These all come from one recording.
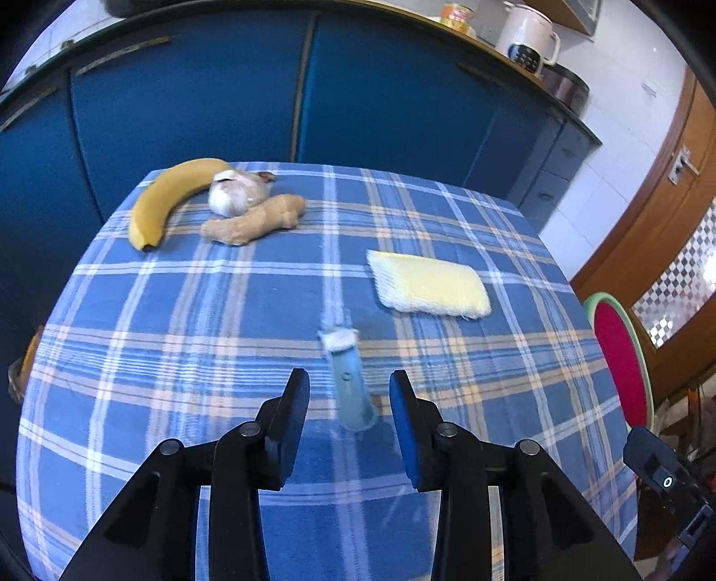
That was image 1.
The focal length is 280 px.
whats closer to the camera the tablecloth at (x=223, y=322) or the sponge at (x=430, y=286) the tablecloth
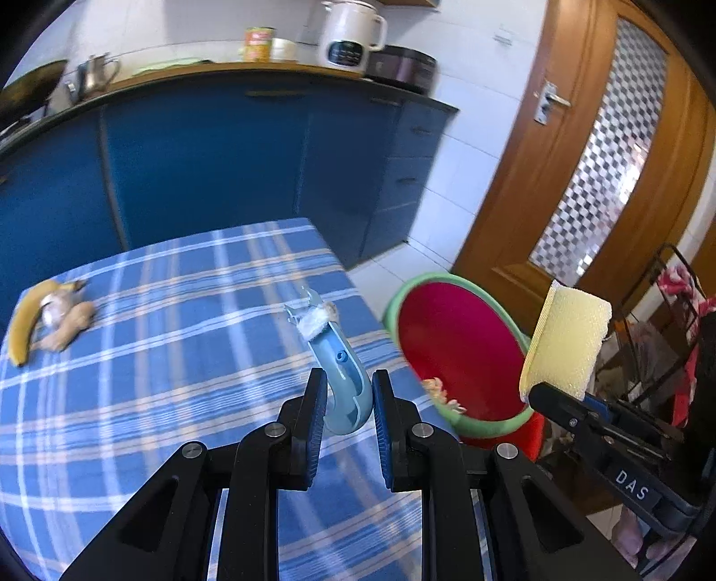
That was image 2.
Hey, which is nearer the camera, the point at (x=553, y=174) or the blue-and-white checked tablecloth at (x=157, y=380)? the blue-and-white checked tablecloth at (x=157, y=380)
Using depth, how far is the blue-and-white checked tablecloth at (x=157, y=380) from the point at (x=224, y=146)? 19.1 in
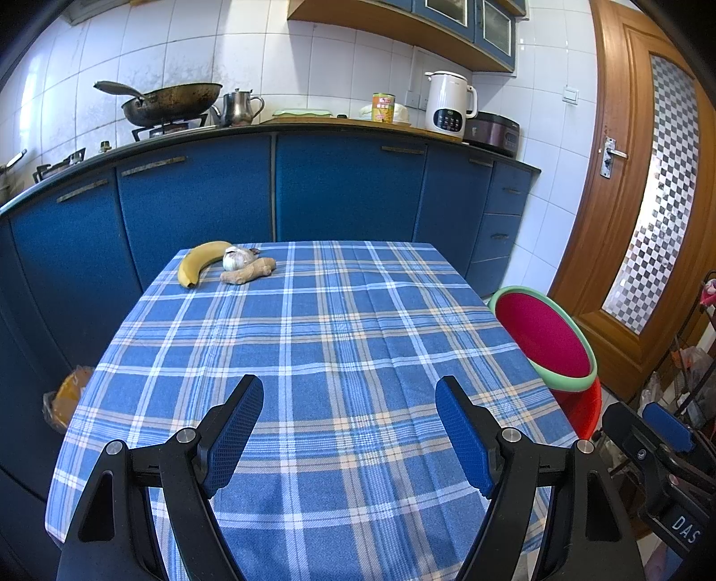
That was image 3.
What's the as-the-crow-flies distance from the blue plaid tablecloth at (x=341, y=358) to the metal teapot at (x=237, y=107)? 37.4 in
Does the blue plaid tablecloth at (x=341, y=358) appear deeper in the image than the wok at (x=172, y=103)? no
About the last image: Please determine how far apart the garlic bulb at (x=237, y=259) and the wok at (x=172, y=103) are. 21.3 in
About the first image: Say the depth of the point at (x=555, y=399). 6.7 in
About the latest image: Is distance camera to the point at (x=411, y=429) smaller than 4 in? no
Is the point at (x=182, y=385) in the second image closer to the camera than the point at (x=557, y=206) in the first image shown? yes
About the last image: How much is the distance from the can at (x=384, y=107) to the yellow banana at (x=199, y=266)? 29.1 in
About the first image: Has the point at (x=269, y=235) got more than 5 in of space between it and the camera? yes
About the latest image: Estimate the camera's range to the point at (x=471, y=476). 2.7 in
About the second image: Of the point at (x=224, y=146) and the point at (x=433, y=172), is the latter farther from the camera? yes
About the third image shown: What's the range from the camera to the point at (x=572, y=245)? 36.6 in
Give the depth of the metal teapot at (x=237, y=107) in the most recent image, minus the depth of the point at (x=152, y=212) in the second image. 11.7 in
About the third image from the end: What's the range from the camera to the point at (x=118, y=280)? 6.5 in
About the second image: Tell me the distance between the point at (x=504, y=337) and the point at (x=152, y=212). 27.5 in
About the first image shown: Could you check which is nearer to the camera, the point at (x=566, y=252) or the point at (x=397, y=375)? the point at (x=397, y=375)
